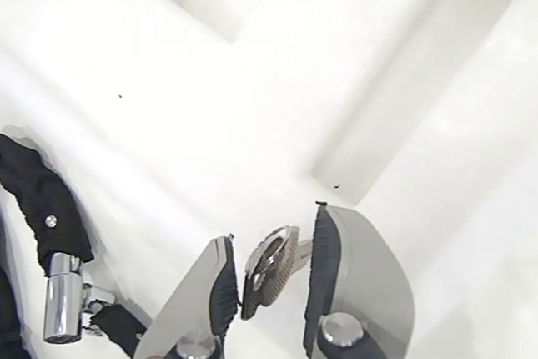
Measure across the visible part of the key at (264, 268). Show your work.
Actual size ~ 1.4 cm
Edges: (249, 256), (285, 285)
Apparent size = sqrt((285 - 249)**2 + (285 - 256)**2) = 46 px
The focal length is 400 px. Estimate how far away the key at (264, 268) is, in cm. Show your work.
Distance = focal length * actual size / apparent size = 400 * 1.4 / 46 = 12.2 cm
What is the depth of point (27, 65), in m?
0.18
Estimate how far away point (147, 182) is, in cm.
16.5
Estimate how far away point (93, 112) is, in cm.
17.1
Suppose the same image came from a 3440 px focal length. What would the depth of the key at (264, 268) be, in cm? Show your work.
Distance = focal length * actual size / apparent size = 3440 * 1.4 / 46 = 104.7 cm
